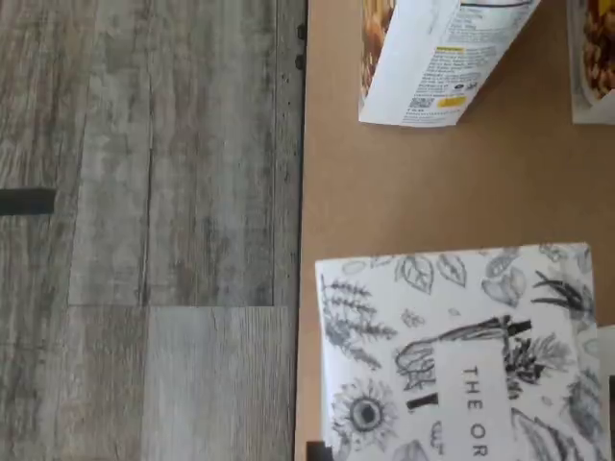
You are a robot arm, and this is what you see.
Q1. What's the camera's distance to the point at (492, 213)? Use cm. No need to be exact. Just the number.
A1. 33

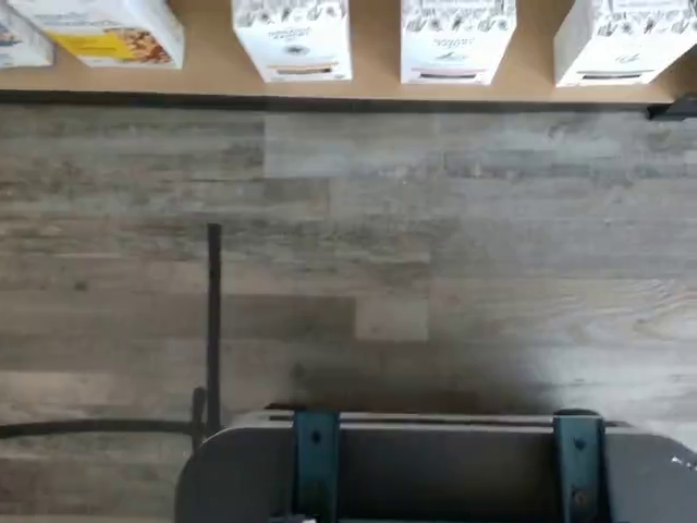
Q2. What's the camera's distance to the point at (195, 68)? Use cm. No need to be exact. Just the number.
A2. 90

